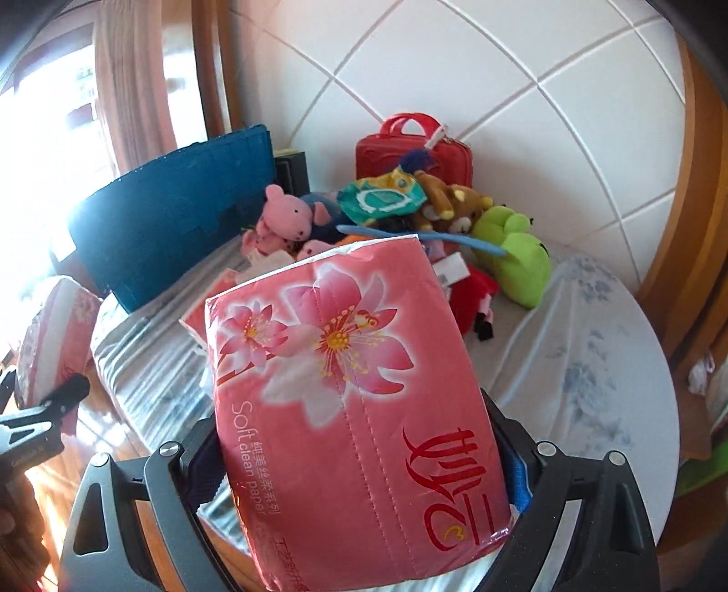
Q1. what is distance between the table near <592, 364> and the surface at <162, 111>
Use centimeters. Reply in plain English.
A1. In the real scene, the table near <592, 364> and the surface at <162, 111> are separated by 218.6cm, point to point.

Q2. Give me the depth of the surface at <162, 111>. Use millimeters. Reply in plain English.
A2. The distance between the lens and the surface at <162, 111> is 1063mm.

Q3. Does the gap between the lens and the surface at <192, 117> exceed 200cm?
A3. Nope.

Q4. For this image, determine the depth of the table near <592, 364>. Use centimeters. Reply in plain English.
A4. The camera is separated from the table near <592, 364> by 34.2cm.

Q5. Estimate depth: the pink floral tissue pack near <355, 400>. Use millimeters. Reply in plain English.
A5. The pink floral tissue pack near <355, 400> appears at a camera distance of 81mm.

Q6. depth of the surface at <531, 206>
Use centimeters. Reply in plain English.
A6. The camera is separated from the surface at <531, 206> by 64.0cm.

